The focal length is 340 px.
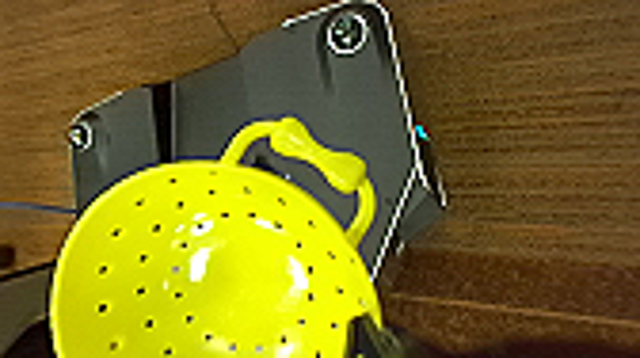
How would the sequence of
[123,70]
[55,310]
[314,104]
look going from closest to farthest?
[55,310] → [314,104] → [123,70]

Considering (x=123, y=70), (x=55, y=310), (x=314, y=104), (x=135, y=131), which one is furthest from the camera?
(x=123, y=70)

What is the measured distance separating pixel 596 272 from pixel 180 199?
2.619ft

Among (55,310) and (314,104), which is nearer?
(55,310)

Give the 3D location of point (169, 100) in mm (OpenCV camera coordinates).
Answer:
(-278, -145, 640)

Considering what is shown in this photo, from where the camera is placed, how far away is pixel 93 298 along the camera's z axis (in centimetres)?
15.1

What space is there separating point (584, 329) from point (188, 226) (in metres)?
0.731

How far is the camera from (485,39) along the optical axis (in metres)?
0.638

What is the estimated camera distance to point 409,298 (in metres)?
0.711

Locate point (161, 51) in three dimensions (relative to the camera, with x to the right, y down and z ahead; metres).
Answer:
(-0.392, -0.318, 0.856)

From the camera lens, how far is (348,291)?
15.0 cm

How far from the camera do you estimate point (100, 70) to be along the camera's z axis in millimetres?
966

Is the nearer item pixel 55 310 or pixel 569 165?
pixel 55 310

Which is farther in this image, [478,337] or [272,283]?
[478,337]

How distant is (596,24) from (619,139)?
0.715 ft

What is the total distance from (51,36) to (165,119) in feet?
2.387

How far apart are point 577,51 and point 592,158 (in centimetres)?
19.8

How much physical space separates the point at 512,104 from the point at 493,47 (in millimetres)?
112

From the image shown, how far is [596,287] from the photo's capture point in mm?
637

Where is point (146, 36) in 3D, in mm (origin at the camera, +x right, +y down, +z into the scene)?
(-455, -378, 907)

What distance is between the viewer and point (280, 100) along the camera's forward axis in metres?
0.499

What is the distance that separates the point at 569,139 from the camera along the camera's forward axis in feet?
2.022

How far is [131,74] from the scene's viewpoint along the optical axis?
938 millimetres
